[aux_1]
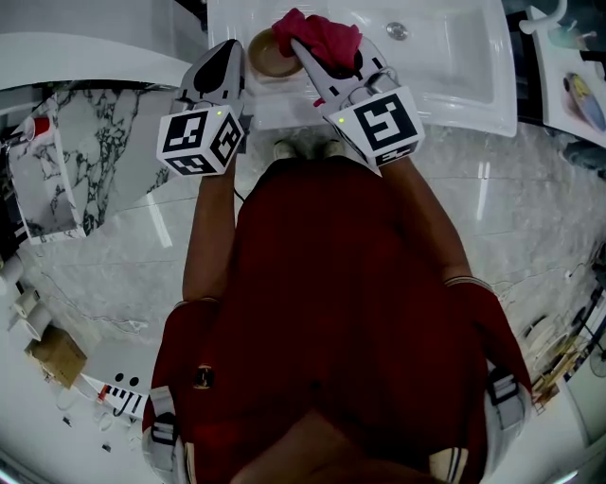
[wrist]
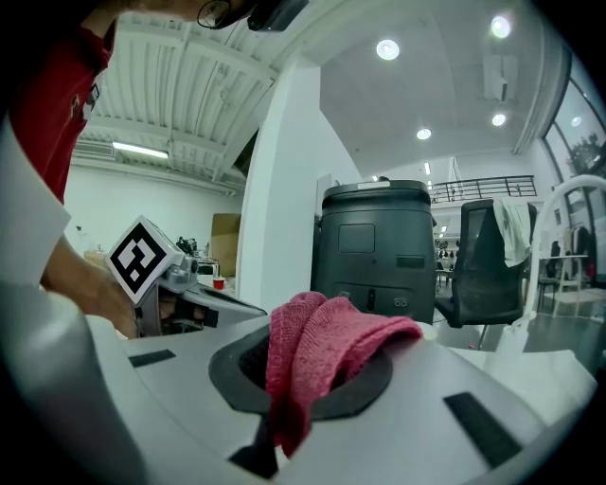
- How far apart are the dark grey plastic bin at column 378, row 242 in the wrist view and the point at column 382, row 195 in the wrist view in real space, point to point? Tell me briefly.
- Roughly 20 cm in a straight line.
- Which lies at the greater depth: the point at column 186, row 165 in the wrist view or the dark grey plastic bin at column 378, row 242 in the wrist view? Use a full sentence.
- That would be the point at column 186, row 165 in the wrist view.
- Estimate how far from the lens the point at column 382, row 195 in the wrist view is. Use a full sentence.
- The camera is 55 cm from the point at column 382, row 195 in the wrist view.
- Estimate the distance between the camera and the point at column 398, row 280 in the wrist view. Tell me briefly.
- 49 cm, roughly.
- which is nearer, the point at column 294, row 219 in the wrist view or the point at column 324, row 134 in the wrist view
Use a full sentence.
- I'd say the point at column 294, row 219 in the wrist view.
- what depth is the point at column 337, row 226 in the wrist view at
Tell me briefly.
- Somewhere near 64 cm.
